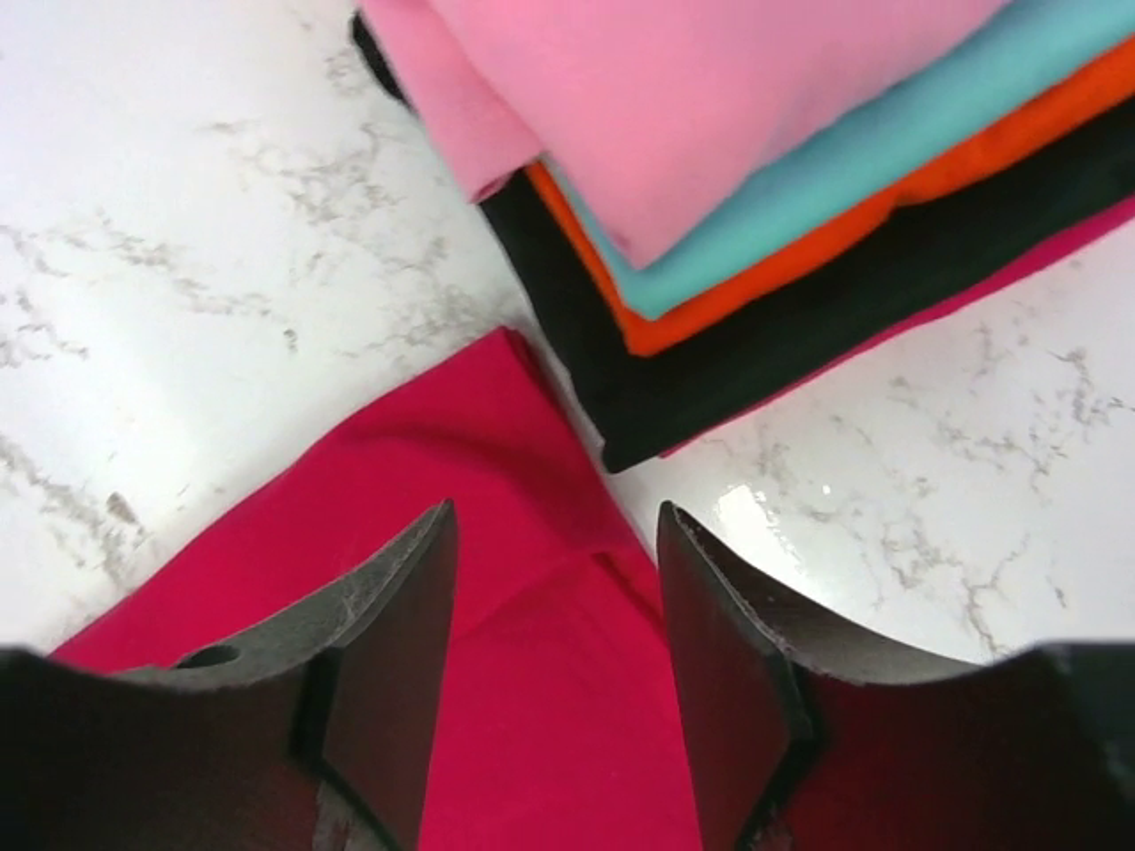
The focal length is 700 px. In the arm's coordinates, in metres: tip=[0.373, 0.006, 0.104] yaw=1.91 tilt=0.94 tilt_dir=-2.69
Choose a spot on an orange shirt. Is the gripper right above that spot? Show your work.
Orange shirt: pixel (1102, 84)
Where the gripper would land: (594, 505)
Offset right in the image ≈ 0.136 m
Offset up in the image ≈ 0.110 m
Image right, in the arm's axes = (cos(yaw), sin(yaw)) = (cos(1.91), sin(1.91)) = (-0.333, 0.943)
Image up, in the arm's axes = (-sin(yaw), cos(yaw)) = (-0.943, -0.333)
Move = offset right · image right + offset up · image up = 0.136 · (-0.333, 0.943) + 0.110 · (-0.943, -0.333) = (-0.149, 0.092) m
New position = tip + move = (0.373, 0.006) + (-0.149, 0.092) = (0.224, 0.098) m
Length of the move = √((-0.149)² + 0.092²) = 0.175 m
Lined up (within 0.02 m)? 0.175 ≥ 0.02, so no
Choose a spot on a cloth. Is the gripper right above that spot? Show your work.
Cloth: pixel (557, 749)
Where the gripper would land: (594, 505)
Offset right in the image ≈ -0.013 m
Offset up in the image ≈ -0.083 m
Image right, in the arm's axes = (cos(yaw), sin(yaw)) = (cos(1.91), sin(1.91)) = (-0.333, 0.943)
Image up, in the arm's axes = (-sin(yaw), cos(yaw)) = (-0.943, -0.333)
Move = offset right · image right + offset up · image up = -0.013 · (-0.333, 0.943) + (-0.083) · (-0.943, -0.333) = (0.083, 0.015) m
New position = tip + move = (0.373, 0.006) + (0.083, 0.015) = (0.456, 0.021) m
Length of the move = √(0.083² + 0.015²) = 0.084 m
Lined up (within 0.02 m)? 0.084 ≥ 0.02, so no
